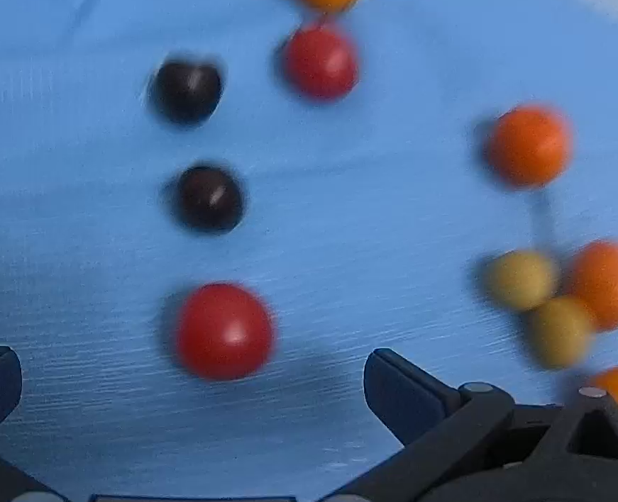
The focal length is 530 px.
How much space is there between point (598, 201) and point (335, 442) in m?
0.184

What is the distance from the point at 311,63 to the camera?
0.684ft

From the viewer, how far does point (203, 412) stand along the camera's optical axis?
0.160m

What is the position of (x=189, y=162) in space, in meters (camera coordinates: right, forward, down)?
(-0.044, 0.193, -0.034)

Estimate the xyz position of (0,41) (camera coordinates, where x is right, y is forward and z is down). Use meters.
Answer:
(-0.134, 0.192, -0.095)

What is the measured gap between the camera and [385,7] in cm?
25.9

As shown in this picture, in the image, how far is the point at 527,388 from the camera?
0.193 metres

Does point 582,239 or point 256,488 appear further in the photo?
point 582,239

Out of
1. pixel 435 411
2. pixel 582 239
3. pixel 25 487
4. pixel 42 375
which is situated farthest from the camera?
pixel 582 239

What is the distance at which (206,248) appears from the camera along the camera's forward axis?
0.181 m

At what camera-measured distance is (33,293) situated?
6.24 inches

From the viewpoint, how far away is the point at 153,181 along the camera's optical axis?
0.186m

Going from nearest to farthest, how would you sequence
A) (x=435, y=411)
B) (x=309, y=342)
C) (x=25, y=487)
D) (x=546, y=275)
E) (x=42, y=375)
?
(x=25, y=487) → (x=435, y=411) → (x=42, y=375) → (x=309, y=342) → (x=546, y=275)

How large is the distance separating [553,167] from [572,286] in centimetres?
5.2

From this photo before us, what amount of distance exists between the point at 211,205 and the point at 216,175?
0.011 metres

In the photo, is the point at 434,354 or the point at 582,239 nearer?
the point at 434,354

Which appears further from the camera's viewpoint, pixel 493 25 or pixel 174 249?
pixel 493 25

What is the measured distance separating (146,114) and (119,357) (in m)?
0.097

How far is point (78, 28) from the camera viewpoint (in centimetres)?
20.6

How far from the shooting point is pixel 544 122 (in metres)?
0.215

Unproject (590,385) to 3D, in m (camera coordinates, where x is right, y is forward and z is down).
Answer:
(0.119, 0.190, 0.055)

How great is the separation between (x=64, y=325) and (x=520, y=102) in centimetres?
24.0
